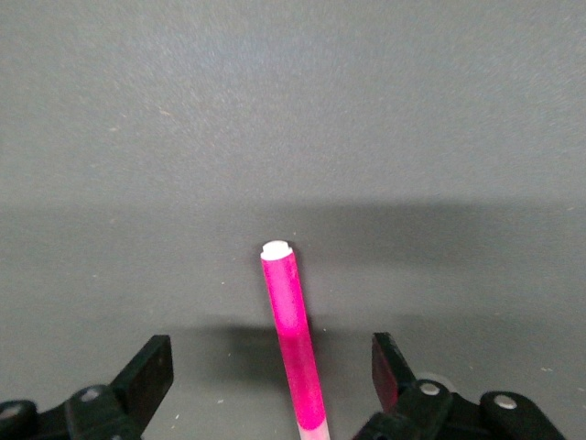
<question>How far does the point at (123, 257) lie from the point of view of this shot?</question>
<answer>roughly 17.9 cm</answer>
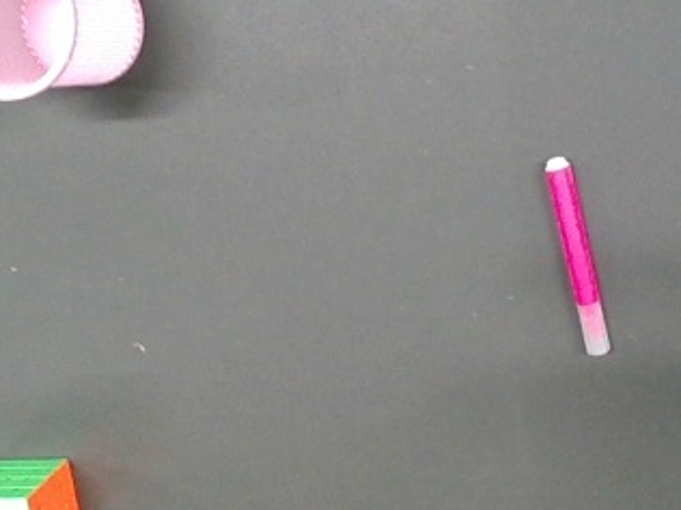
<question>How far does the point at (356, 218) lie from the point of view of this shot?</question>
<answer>roughly 55.6 cm</answer>
